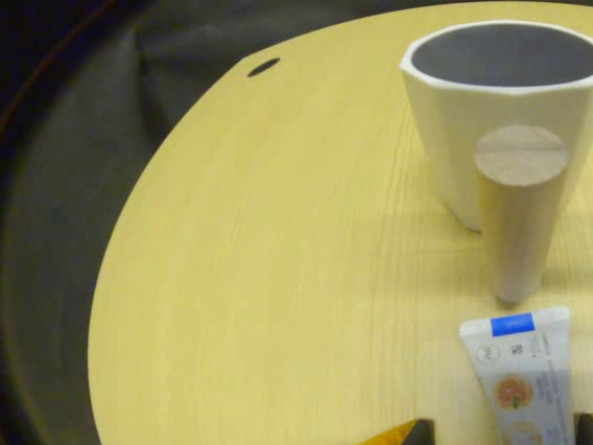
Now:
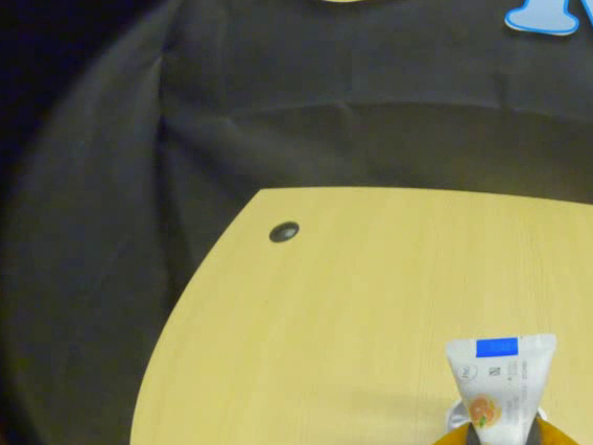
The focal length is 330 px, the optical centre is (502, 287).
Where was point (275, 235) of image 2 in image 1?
[254, 72]
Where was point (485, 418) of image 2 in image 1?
moved
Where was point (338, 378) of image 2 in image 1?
[302, 148]
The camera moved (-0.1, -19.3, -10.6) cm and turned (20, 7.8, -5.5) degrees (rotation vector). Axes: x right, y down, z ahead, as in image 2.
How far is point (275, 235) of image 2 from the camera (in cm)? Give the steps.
Same point in image 1: (254, 72)
Lens distortion: too large to triangulate
Depth by eye ≈ 48.9 cm
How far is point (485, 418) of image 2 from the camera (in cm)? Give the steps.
Same point in image 1: it moved, so can't triangulate
Depth by eye ≈ 12.3 cm
